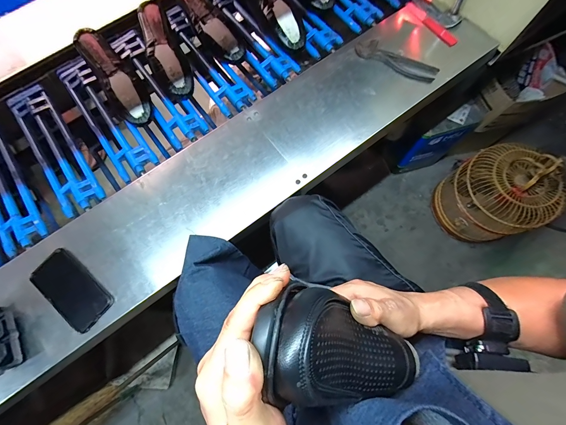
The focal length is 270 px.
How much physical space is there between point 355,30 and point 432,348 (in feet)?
2.59

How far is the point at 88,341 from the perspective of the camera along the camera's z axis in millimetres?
491

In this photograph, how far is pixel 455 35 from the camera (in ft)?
2.21

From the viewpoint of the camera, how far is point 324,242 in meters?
0.47

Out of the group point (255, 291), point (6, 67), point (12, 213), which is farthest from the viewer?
point (6, 67)

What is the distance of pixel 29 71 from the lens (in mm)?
733

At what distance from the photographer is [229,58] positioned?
2.255 ft

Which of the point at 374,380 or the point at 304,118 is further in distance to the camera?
the point at 304,118

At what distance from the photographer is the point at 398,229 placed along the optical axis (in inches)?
51.25

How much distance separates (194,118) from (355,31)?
1.662ft

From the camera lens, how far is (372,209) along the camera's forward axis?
1329 millimetres

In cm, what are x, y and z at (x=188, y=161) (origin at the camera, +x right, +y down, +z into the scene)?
(-20.7, -11.2, 58.3)

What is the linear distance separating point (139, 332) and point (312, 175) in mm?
1106

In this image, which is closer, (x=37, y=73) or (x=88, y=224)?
(x=88, y=224)

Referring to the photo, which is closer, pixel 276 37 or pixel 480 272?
pixel 276 37

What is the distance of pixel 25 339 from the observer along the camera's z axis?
0.50 metres

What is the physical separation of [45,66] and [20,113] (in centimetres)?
15.5

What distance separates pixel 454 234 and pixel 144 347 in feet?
4.99

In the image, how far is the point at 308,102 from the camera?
62.6 centimetres

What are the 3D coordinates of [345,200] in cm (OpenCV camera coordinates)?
(35.7, -7.0, 151.5)

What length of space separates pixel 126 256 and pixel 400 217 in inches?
46.68

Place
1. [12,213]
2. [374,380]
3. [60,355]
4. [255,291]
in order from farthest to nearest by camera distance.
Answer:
[12,213] → [60,355] → [374,380] → [255,291]

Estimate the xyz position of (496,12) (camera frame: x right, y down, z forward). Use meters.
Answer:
(0.541, -0.507, 0.675)
